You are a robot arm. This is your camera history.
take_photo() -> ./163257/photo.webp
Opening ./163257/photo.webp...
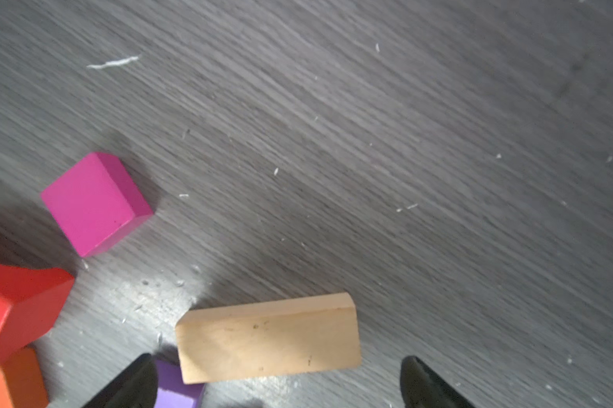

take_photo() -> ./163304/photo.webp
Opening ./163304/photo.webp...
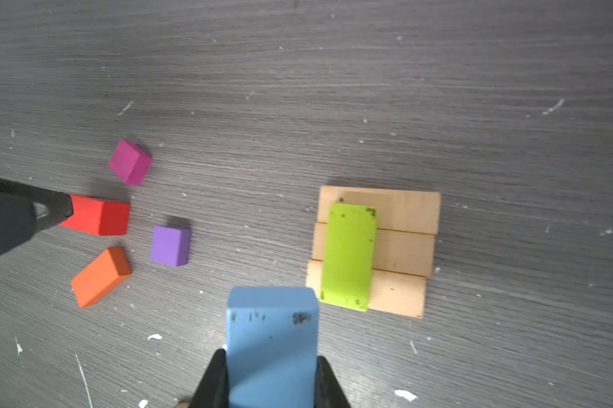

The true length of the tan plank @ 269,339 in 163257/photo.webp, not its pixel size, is 74 mm.
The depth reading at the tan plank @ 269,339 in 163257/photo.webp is 107 mm.
